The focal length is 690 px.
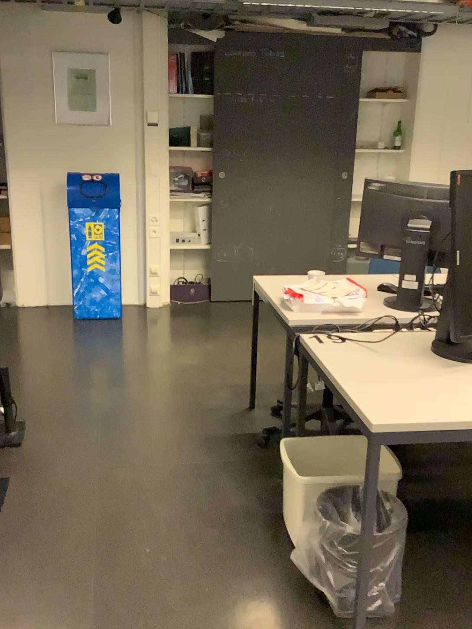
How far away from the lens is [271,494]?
2.93 m

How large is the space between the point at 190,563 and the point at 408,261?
1617 mm

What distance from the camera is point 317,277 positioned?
132 inches

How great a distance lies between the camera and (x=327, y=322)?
2.78m

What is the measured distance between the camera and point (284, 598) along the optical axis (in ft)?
7.45

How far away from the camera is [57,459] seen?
3.15m

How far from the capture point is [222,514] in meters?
2.76

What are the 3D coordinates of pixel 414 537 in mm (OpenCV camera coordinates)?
(684, 852, 2644)

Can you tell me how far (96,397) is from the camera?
3.87 meters

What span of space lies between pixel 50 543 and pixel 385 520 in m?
1.21

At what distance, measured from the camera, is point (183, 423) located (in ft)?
11.7

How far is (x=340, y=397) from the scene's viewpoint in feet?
6.98

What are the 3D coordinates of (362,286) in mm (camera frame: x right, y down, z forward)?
(583, -126, 3182)

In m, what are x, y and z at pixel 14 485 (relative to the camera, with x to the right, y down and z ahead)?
(-0.93, 0.72, 2.92)
